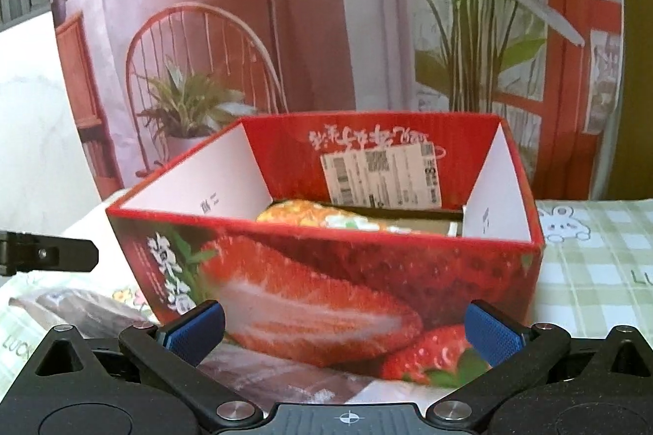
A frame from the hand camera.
What is the larger object in real life, the white label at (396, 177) or the box at (325, 297)?
(1) the white label
(2) the box

(2)

relative to the camera, is the box at (325, 297) farther or closer than the white label?
(1) farther
(2) closer

(2)

Image-space vertical direction of the box at (325, 297) relative to the white label: up or down?
(1) down
(2) up

(1)

